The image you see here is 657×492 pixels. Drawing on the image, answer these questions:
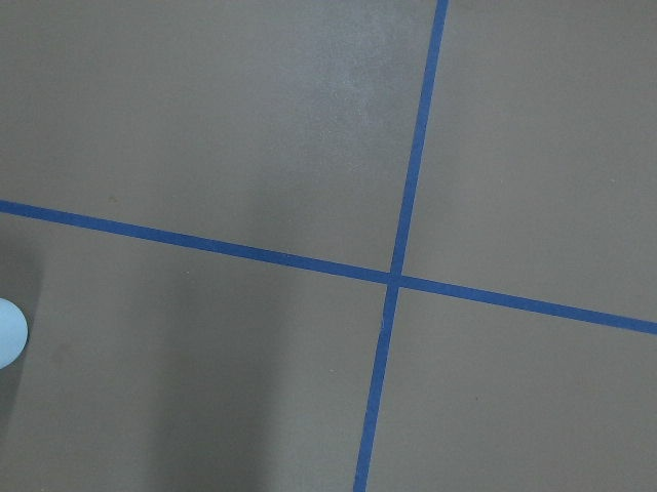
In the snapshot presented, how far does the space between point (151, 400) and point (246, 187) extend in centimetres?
19.1

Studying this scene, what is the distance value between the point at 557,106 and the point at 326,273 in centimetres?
26.0

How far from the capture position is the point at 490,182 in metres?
0.418

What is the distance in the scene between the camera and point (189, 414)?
0.381m

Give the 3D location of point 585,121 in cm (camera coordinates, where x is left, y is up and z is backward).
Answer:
(-23.3, 11.2, -42.9)

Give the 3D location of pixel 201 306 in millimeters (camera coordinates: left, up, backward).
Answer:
(105, -52, -392)

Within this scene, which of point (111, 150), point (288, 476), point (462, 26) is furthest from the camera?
point (462, 26)

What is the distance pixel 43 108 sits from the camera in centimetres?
40.7

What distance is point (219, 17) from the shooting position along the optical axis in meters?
0.425

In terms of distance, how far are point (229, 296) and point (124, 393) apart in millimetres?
112

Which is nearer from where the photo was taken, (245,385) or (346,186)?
(245,385)

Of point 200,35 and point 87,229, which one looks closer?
point 87,229

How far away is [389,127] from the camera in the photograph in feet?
1.376

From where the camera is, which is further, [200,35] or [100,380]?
[200,35]

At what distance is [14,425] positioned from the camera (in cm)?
37.3

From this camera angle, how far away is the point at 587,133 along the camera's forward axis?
0.428m

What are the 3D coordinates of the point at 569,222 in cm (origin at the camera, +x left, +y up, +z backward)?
(-21.2, 1.9, -41.7)

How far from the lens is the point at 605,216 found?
419 mm

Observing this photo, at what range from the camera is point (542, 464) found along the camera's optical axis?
39.0 centimetres

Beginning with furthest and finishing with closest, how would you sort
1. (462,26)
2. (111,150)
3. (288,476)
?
(462,26)
(111,150)
(288,476)

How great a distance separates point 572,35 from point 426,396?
35.5cm

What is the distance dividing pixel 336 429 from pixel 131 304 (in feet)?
0.644

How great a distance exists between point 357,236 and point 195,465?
227 mm
